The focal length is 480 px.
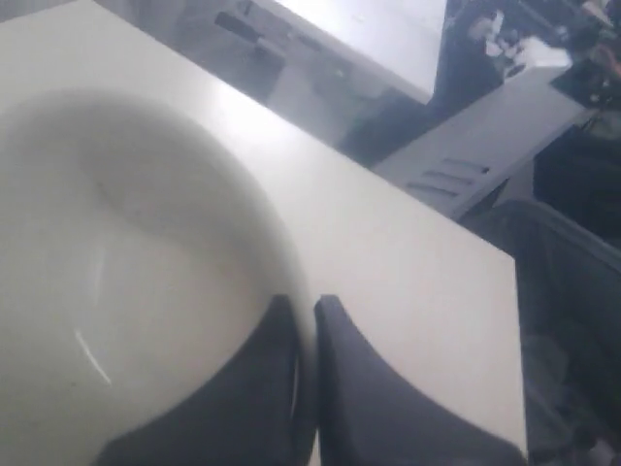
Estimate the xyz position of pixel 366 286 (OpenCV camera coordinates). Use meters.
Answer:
(0.062, 0.081, 0.514)

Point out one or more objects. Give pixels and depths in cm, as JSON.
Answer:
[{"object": "bowl", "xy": [147, 290], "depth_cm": 15.8}]

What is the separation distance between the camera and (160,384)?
154mm

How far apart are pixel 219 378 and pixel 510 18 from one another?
5.096ft

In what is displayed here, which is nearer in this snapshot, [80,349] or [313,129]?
[80,349]

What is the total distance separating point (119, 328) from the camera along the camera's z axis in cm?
15.5

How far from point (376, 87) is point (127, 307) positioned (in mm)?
1118

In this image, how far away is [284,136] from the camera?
0.647 m

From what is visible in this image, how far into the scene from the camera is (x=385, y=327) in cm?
48.5

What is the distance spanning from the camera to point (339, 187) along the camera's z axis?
61.7 cm

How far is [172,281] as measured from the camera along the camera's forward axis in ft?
0.522

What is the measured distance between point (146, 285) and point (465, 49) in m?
1.414

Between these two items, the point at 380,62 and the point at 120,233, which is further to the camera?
the point at 380,62

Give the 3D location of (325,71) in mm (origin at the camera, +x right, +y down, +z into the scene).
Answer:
(40, -329, 1126)

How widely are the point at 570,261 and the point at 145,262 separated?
83.1 cm

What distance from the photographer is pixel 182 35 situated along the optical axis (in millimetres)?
1199

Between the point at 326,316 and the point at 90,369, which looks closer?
the point at 326,316

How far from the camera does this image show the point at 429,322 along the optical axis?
516 mm
